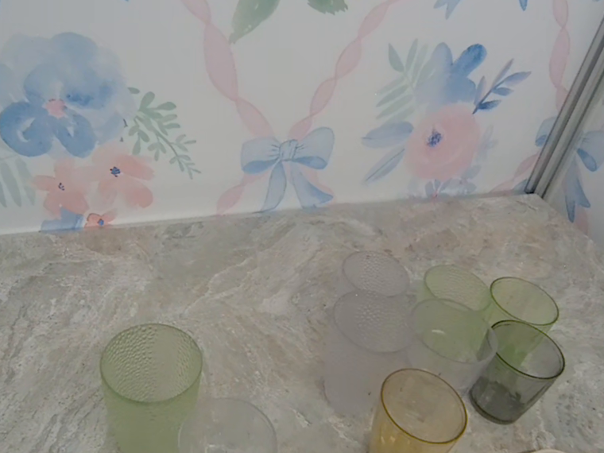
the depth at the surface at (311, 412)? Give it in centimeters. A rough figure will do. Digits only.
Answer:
51
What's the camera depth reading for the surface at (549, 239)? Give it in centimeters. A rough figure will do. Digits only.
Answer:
86
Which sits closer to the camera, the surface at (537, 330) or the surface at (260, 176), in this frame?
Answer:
surface at (537, 330)
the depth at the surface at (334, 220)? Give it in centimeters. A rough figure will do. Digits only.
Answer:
80
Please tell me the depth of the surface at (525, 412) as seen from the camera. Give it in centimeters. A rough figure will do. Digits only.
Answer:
56
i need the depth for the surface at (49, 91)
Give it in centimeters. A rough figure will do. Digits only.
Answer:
61
